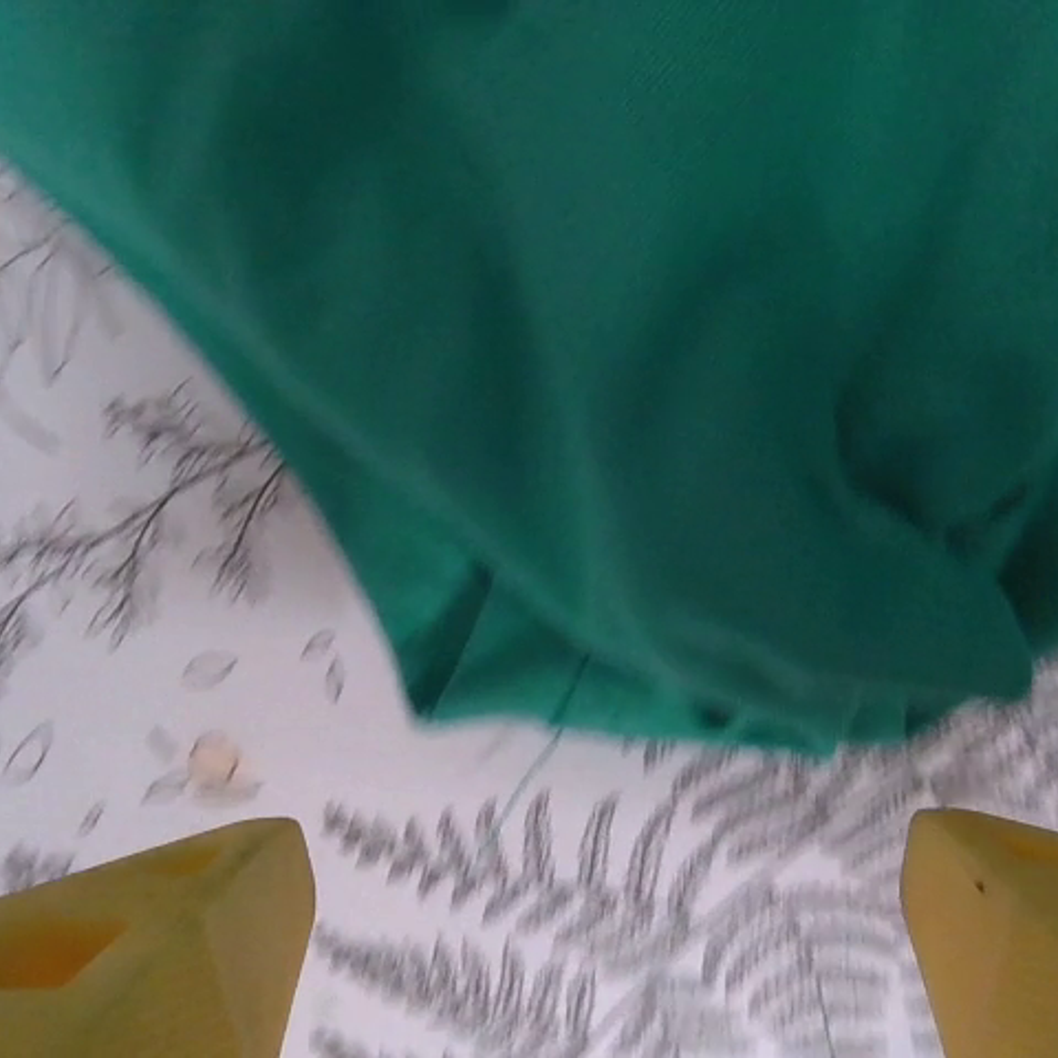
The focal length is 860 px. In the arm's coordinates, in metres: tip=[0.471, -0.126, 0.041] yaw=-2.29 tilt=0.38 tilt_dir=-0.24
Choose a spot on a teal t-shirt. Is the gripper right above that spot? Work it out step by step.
Teal t-shirt: at (959, 252)
Spot straight below the gripper: (638, 770)
Offset right in the picture ≈ 0.035 m
Offset up in the picture ≈ 0.063 m
Picture right, in the arm's axes = (cos(yaw), sin(yaw)) = (cos(-2.29), sin(-2.29)) = (-0.659, -0.752)
Picture up, in the arm's axes = (-sin(yaw), cos(yaw)) = (0.752, -0.659)
Move = offset right × picture right + offset up × picture up = 0.035 × (-0.659, -0.752) + 0.063 × (0.752, -0.659) = (0.024, -0.068) m
Target = tip + move = (0.471, -0.126) + (0.024, -0.068) = (0.495, -0.194) m
Distance to move = √(0.024² + (-0.068)²) = 0.072 m
Lined up (within 0.02 m)? 0.072 ≥ 0.02, so no
